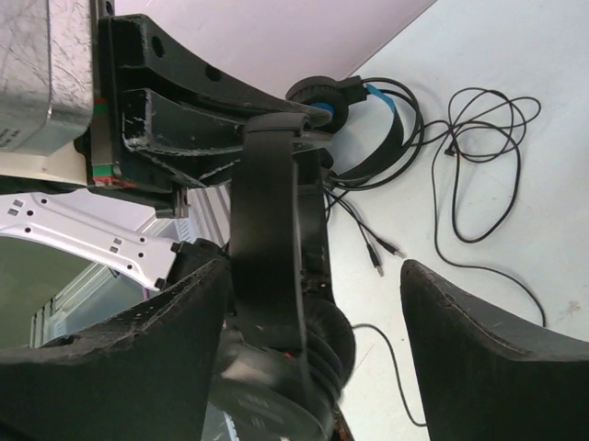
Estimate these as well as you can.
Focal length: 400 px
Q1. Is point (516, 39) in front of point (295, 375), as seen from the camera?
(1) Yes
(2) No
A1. 2

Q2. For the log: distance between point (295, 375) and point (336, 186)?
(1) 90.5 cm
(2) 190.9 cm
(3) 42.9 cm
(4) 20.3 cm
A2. 3

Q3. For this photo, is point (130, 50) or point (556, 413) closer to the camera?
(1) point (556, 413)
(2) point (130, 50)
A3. 1

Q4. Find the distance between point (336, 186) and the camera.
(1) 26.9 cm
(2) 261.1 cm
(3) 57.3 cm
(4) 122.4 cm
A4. 3

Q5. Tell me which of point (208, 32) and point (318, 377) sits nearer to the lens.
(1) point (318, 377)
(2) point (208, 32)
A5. 1

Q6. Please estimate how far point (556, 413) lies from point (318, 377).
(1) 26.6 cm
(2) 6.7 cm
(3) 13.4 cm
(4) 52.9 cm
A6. 3

